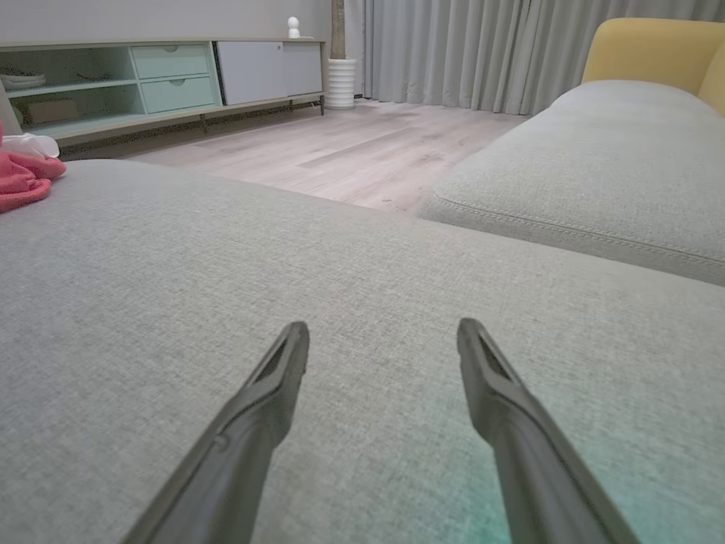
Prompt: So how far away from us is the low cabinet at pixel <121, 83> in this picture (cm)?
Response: About 177 centimeters from the camera.

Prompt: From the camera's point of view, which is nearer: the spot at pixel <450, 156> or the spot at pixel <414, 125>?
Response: Going with the spot at pixel <450, 156>.

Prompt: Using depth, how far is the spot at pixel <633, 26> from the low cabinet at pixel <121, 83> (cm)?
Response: Estimated: 260 centimeters.

